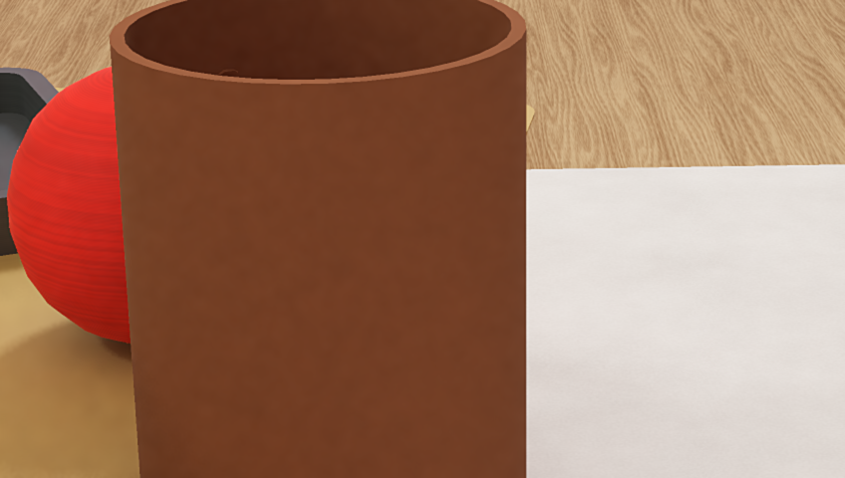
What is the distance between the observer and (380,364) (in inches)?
16.45

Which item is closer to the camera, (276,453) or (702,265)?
(276,453)

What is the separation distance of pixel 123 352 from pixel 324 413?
15.6 centimetres

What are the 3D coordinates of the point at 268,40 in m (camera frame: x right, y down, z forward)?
(-0.035, -0.045, 0.476)

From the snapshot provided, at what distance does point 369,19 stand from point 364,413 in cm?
10.1

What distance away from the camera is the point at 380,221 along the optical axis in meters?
0.41

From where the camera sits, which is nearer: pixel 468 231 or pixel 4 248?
pixel 468 231

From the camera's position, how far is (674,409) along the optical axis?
526 millimetres

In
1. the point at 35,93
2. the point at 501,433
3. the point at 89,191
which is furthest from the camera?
the point at 35,93

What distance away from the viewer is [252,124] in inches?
15.77

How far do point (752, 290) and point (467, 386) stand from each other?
0.19m

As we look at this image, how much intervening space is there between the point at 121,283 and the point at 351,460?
0.422ft

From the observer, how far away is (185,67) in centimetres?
46.5

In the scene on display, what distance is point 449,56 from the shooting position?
18.45 inches

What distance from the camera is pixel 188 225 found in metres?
0.41

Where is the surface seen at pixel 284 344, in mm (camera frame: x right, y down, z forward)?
(-27, 21, 415)

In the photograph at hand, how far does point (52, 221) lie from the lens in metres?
0.53
